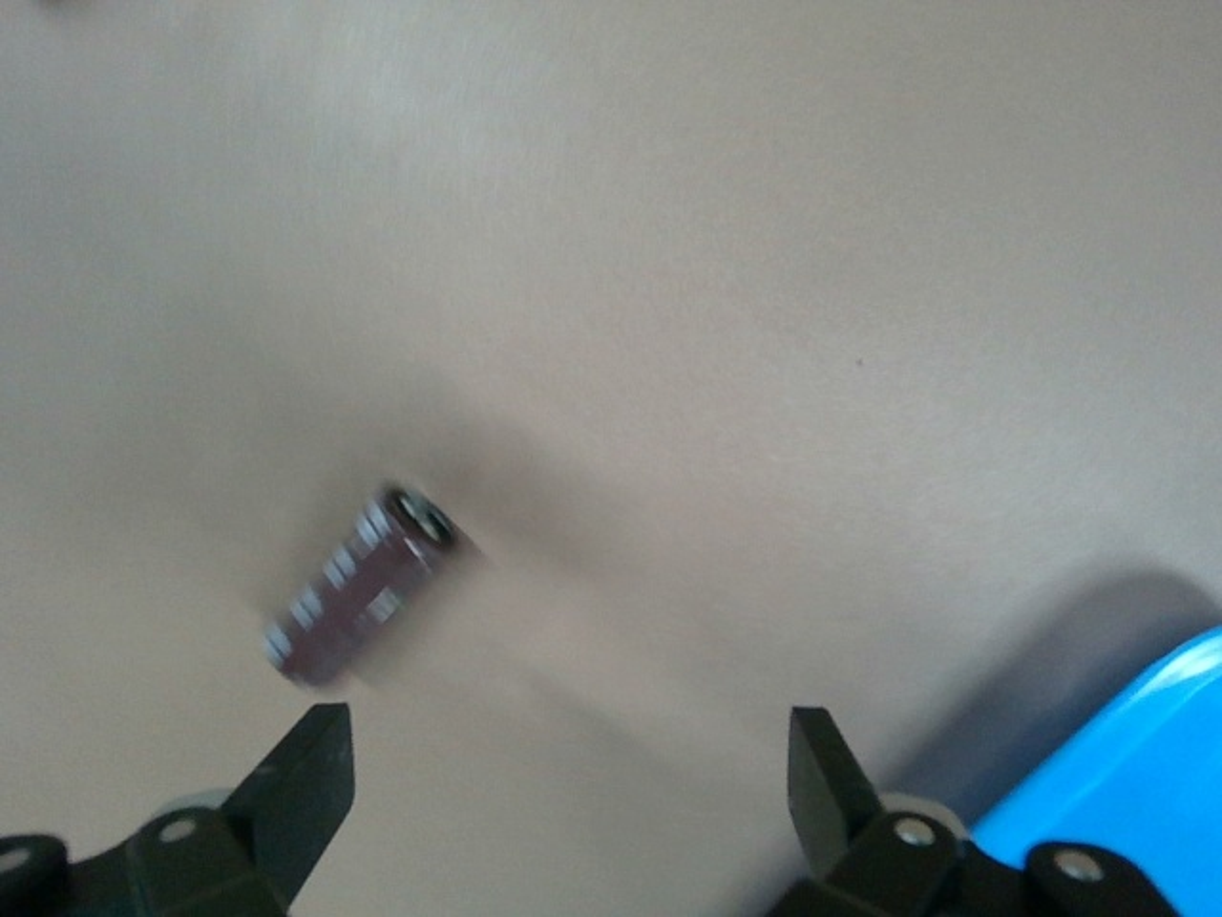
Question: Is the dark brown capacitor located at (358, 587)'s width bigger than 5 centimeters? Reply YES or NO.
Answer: NO

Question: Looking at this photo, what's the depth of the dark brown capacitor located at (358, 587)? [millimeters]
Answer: approx. 218 millimeters

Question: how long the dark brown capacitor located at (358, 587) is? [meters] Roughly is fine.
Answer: approx. 0.07 meters

